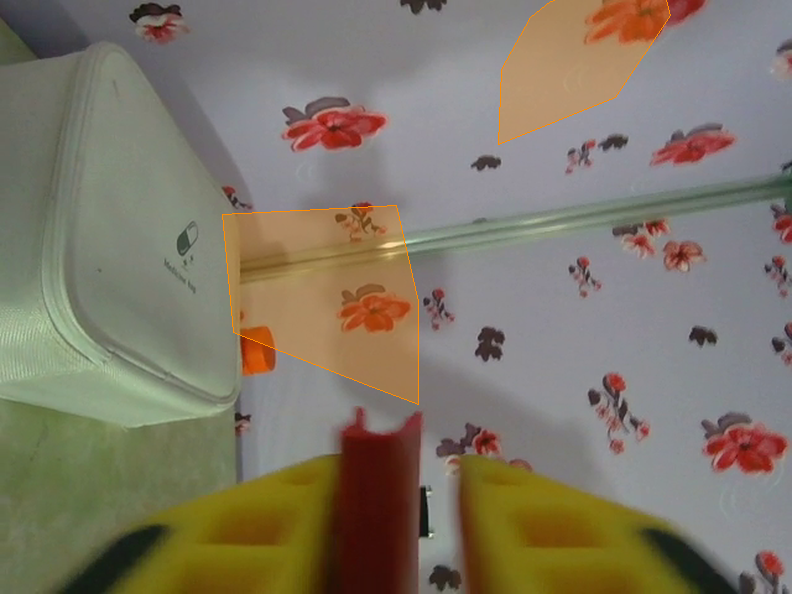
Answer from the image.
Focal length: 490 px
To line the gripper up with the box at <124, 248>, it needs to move 17.8 cm to the left.
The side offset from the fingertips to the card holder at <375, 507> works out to 0.4 cm to the left.
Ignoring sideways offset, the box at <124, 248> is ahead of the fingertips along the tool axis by 21.1 cm.
